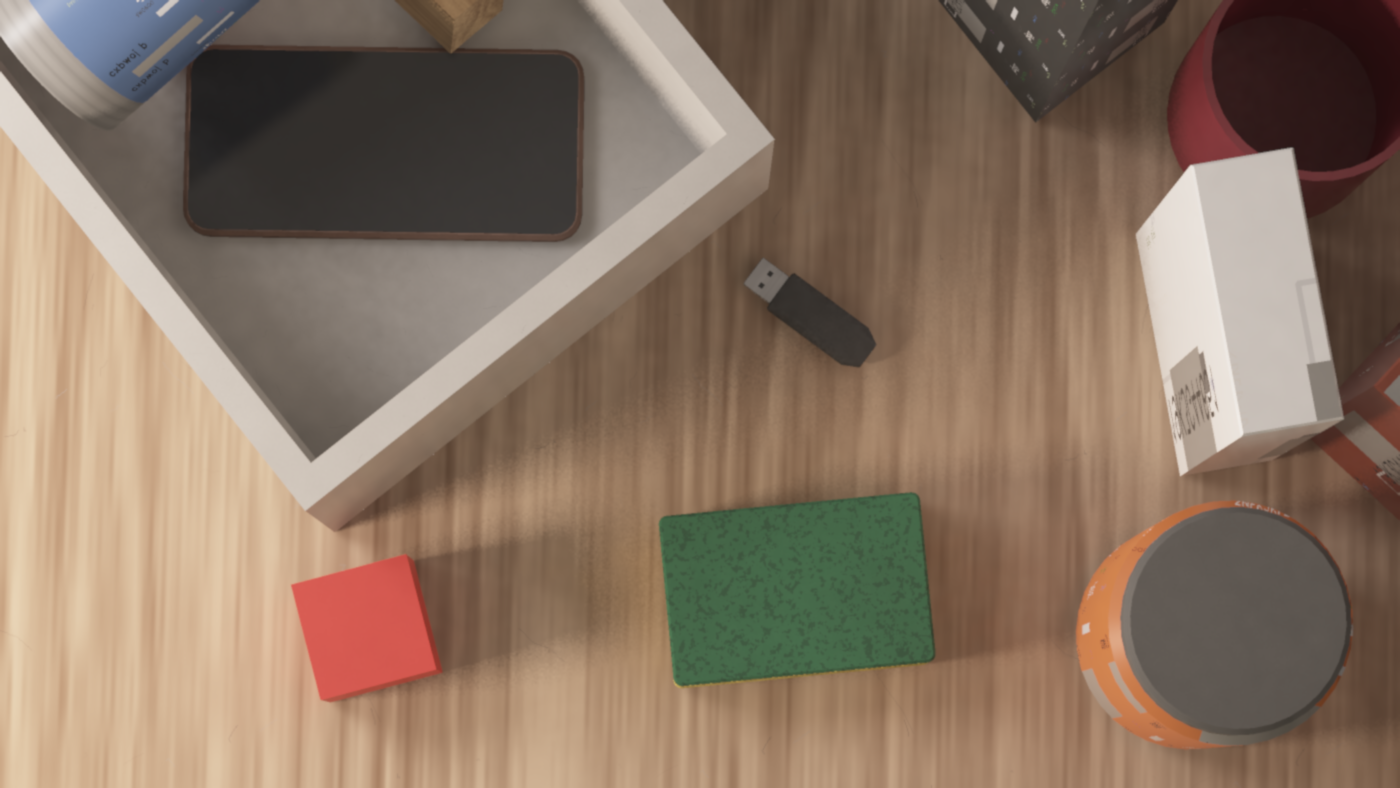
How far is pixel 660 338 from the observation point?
1572 mm

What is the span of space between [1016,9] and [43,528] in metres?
0.400

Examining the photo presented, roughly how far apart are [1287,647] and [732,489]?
0.240 m

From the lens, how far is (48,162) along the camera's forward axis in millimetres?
1457

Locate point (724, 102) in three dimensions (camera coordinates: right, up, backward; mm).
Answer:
(8, 98, -1459)

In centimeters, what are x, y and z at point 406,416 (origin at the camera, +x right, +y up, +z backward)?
(-9.8, -0.7, -144.9)

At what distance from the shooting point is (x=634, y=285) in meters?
1.548

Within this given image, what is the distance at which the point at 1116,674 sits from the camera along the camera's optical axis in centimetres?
144.7

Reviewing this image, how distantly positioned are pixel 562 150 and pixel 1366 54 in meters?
0.291

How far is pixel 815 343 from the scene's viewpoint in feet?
5.133

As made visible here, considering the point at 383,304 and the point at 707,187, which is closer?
the point at 707,187

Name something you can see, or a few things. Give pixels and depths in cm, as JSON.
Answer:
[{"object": "jar", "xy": [1215, 627], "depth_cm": 141.7}, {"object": "box", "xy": [1238, 313], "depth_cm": 139.7}]

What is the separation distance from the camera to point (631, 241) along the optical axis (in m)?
1.455

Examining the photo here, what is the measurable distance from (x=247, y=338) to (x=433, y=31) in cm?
12.9

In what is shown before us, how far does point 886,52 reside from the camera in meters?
1.582

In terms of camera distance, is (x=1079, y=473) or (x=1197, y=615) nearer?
(x=1197, y=615)

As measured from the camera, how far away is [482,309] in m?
1.570
